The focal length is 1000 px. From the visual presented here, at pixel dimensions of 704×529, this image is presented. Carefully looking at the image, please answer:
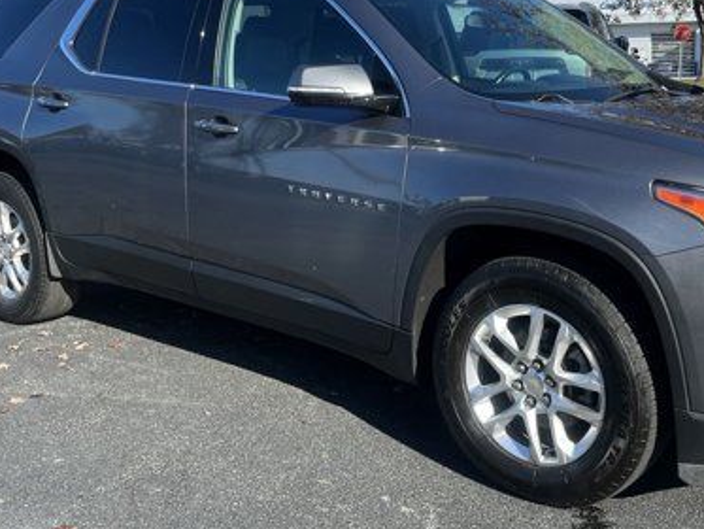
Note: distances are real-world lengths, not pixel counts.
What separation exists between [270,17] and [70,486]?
6.57 ft

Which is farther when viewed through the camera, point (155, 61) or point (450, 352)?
point (155, 61)

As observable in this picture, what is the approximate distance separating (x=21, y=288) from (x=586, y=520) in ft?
11.4

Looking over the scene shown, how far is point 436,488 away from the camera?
3.61m

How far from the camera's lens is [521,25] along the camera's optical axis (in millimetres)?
4213

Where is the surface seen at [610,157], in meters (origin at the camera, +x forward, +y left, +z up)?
(3.03, -0.80, 0.33)

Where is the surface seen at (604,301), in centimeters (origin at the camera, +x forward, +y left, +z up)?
(308, -79, -12)

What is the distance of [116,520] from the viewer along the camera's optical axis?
3.50 metres

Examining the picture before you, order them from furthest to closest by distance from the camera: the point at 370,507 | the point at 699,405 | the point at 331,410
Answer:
the point at 331,410 > the point at 370,507 > the point at 699,405

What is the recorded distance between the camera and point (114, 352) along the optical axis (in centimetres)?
525

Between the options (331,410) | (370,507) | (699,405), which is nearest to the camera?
(699,405)

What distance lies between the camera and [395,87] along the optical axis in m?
3.64

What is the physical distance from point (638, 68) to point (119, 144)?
239 cm

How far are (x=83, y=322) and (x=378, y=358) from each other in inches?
99.4

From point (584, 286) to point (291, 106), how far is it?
1.43m

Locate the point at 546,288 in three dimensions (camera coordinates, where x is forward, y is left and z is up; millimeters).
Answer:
(3194, -626, -76)

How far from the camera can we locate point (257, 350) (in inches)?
204

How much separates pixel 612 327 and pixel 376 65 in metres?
1.38

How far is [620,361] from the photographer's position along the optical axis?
3.05 meters

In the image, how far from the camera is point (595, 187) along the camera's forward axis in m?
3.03

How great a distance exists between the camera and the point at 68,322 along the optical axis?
5.78 meters

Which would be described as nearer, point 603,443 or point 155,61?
point 603,443
